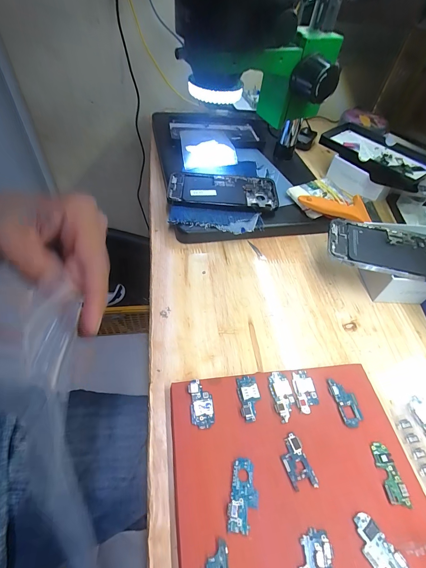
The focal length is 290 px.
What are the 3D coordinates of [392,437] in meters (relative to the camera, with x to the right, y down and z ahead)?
(0.158, 0.135, 0.253)

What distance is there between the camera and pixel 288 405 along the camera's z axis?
261 mm

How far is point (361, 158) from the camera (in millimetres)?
459

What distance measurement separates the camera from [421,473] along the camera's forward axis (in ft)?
0.80

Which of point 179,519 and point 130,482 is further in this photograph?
point 130,482

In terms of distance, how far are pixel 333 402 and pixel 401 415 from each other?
0.209 feet

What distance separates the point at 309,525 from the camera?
20.9cm

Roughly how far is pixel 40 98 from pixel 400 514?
997mm

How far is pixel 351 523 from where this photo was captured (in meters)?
0.21

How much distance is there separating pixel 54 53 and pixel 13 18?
0.10m

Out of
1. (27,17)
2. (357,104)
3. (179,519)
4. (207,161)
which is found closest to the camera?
(179,519)

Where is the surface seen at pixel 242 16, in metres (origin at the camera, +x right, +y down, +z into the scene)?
(0.030, -0.265, 0.285)

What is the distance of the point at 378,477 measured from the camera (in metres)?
0.23

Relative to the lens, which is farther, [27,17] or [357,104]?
[357,104]

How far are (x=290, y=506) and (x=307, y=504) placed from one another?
14 millimetres

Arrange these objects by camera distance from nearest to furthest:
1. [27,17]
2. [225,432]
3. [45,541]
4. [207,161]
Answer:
[225,432], [45,541], [207,161], [27,17]

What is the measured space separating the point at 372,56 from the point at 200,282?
58.8 cm

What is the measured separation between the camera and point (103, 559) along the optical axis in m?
0.64

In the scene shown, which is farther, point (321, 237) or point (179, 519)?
point (321, 237)

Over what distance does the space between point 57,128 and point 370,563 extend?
39.79 inches

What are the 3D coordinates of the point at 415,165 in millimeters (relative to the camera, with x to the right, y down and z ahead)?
(336, -197, 476)

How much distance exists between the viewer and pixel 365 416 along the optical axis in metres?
0.26

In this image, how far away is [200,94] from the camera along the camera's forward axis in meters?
0.35
